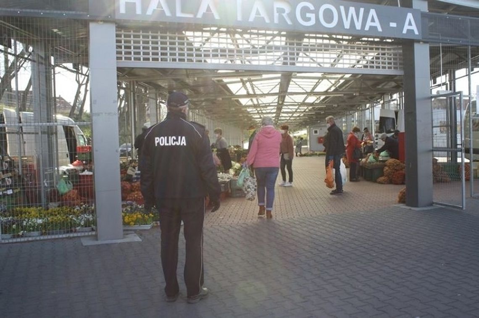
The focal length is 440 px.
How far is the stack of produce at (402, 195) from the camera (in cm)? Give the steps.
Edges: (403, 188), (402, 203)
Physical size ~ 32.8 cm
Size in pixels = sqrt((403 - 402)**2 + (203 - 188)**2) = 15 px
Distance = focal length * physical size / size in pixels = 440 * 32.8 / 15 = 962.1 cm
